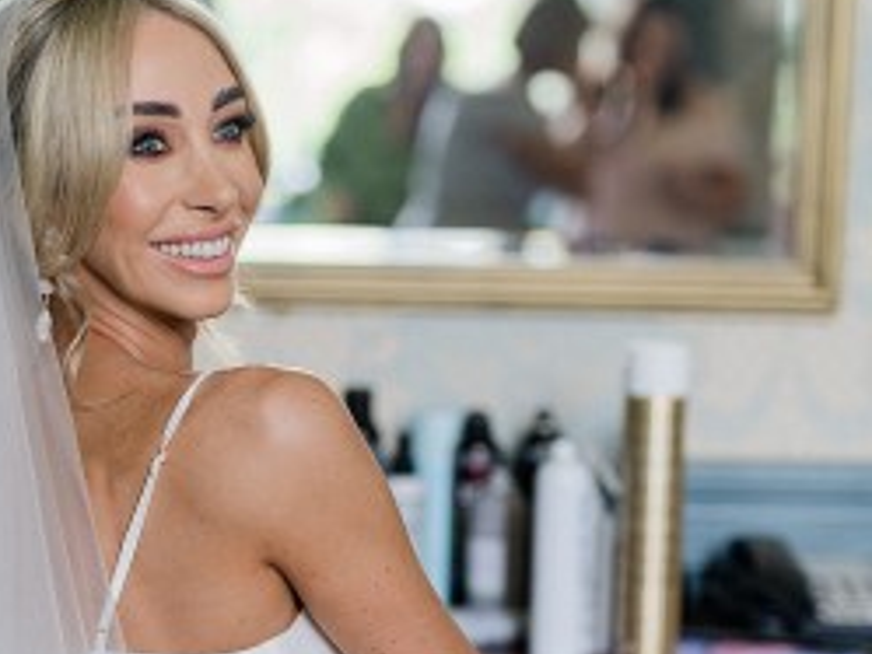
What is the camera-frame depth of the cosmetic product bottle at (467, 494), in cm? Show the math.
Edge pixels: (482, 412), (467, 607)
Actual span parallel to the image plane ≈ 21.0 cm
Span in the image = √((482 − 467)² + (607 − 412)²) = 196 px
Focal length ≈ 2680 px
Depth = focal length × actual span / span in the image = 2680 × 21.0 / 196 = 287.1 cm
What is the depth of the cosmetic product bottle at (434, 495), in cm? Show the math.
Edge pixels: (458, 410), (444, 602)
Actual span parallel to the image plane ≈ 20.6 cm
Span in the image = √((458 − 444)² + (602 − 410)²) = 193 px
Depth = focal length × actual span / span in the image = 2680 × 20.6 / 193 = 286.1 cm
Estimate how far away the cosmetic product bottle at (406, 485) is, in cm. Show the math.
Edge pixels: (404, 426), (420, 546)
Actual span parallel to the image plane ≈ 12.7 cm
Span in the image = √((420 − 404)² + (546 − 426)²) = 121 px
Depth = focal length × actual span / span in the image = 2680 × 12.7 / 121 = 281.3 cm
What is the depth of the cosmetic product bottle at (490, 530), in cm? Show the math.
Edge pixels: (497, 467), (494, 610)
Actual span parallel to the image plane ≈ 15.3 cm
Span in the image = √((497 − 494)² + (610 − 467)²) = 143 px
Depth = focal length × actual span / span in the image = 2680 × 15.3 / 143 = 286.7 cm
